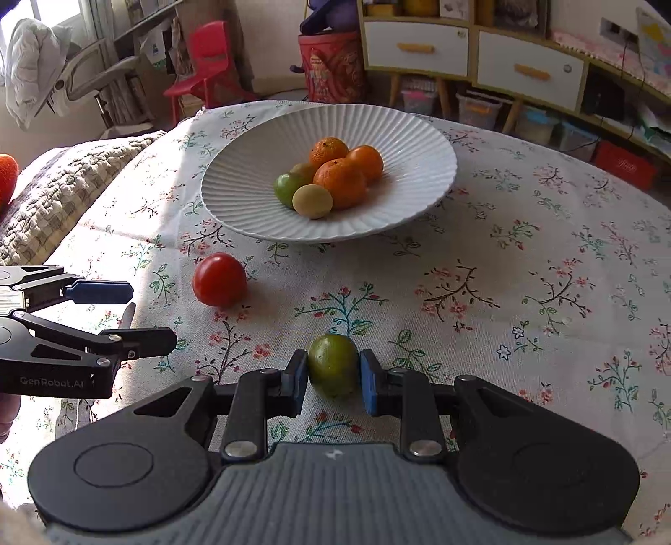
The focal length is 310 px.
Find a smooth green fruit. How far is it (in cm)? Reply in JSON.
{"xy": [332, 369], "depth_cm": 13.2}
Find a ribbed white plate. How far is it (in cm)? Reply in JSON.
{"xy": [252, 168], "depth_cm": 27.0}
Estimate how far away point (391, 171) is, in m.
0.26
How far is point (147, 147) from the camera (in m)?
0.41
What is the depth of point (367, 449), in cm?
5.7
